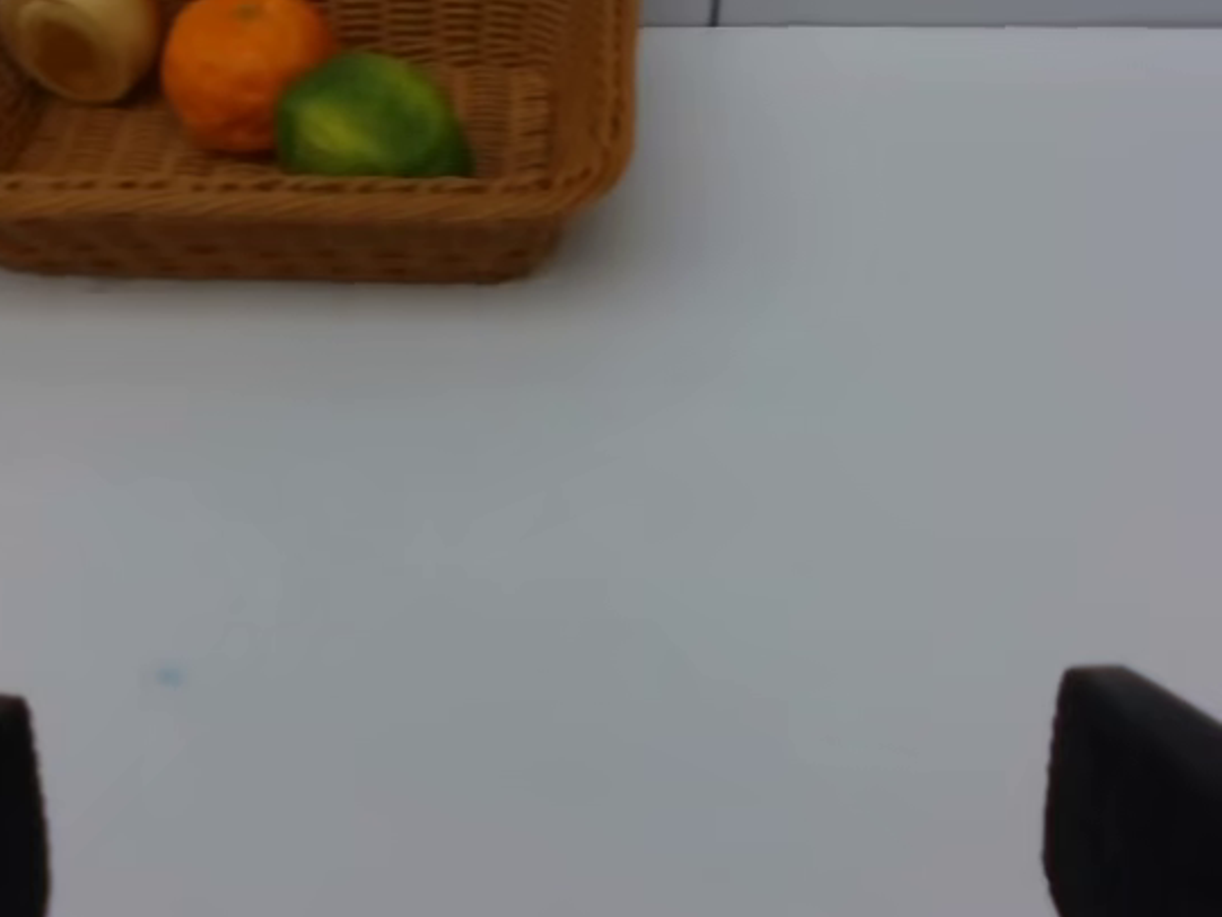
Q1. Which way should the gripper drift, left or right, to steer clear of the green fruit located at [367, 114]?
[A] right
[B] left
A1. [A]

Q2. Hit the green fruit located at [367, 114] from its right side, as seen in the image: would it move toward the picture's middle?
[A] no
[B] yes
A2. [A]

